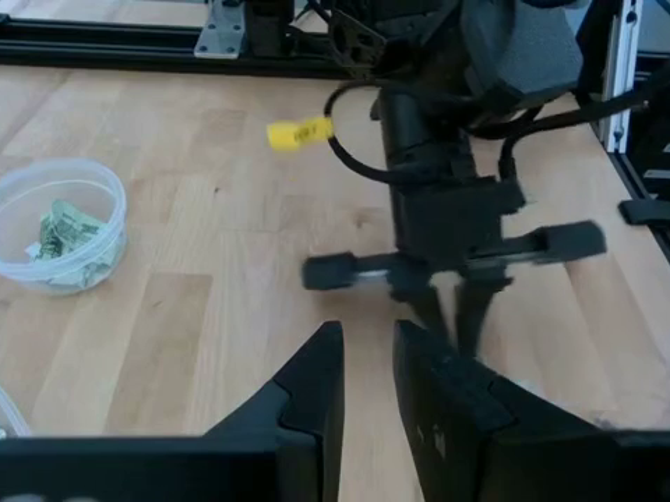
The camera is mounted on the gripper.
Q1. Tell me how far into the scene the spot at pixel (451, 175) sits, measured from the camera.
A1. 261 mm

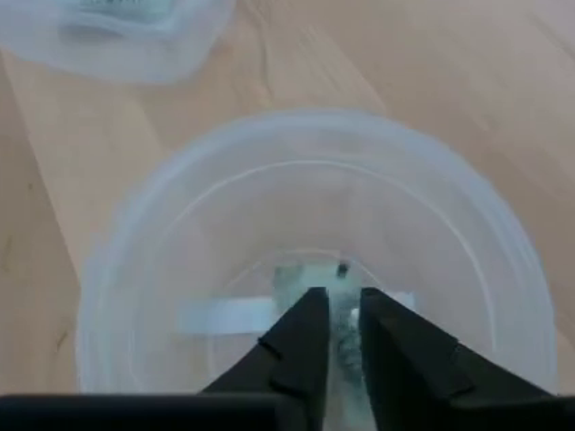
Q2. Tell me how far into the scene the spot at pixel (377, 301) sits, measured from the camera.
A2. 95 mm

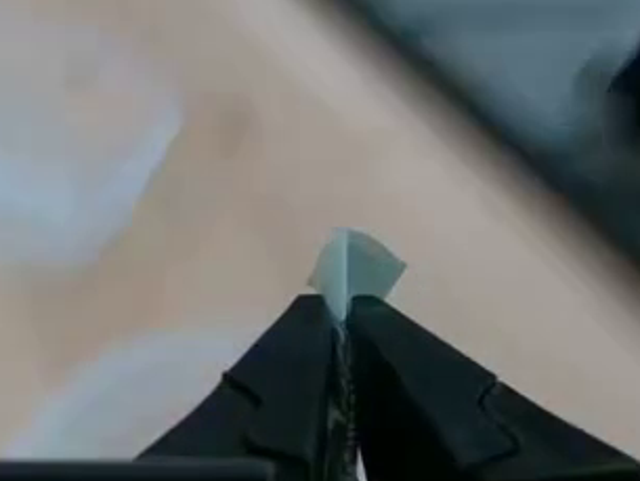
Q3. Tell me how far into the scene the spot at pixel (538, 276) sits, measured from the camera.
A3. 308 mm

